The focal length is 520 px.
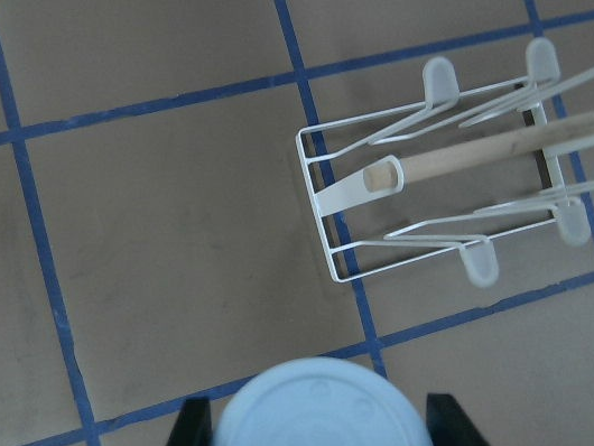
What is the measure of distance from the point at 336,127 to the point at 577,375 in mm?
316

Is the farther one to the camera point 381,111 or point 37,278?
point 381,111

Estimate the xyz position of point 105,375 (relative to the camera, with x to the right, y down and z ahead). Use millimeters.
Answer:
(-150, 120, 403)

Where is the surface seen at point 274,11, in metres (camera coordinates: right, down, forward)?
(-0.020, -0.182, 0.453)

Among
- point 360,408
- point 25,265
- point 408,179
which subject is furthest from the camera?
point 25,265

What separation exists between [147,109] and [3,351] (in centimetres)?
22.0

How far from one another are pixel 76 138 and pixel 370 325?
0.944 ft

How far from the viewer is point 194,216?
0.426 metres

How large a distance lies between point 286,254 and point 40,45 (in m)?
0.261

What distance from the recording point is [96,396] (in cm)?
40.0

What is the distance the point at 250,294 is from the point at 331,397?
0.975 feet

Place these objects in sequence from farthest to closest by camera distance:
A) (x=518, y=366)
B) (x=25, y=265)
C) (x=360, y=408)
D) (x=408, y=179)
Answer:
(x=518, y=366) → (x=25, y=265) → (x=408, y=179) → (x=360, y=408)

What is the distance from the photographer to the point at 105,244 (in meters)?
0.411

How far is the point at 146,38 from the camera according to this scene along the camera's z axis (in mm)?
430

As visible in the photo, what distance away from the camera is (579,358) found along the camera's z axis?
484mm

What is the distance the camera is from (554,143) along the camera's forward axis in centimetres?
30.8

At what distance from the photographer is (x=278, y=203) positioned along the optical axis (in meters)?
0.441

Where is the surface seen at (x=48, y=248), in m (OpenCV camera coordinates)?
(-0.195, 0.020, 0.402)

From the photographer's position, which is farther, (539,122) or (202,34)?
(539,122)

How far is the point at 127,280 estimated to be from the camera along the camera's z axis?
41.2 centimetres

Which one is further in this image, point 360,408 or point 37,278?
point 37,278

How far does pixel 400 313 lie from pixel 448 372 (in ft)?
0.223

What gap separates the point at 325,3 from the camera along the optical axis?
463 millimetres
